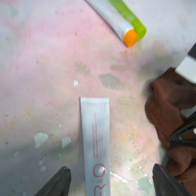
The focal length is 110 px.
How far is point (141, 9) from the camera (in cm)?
29.5
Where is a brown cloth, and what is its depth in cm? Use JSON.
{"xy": [170, 101], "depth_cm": 19.6}
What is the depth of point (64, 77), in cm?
19.0
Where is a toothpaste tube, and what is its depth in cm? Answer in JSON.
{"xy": [95, 144], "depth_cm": 16.8}
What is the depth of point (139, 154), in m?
0.18
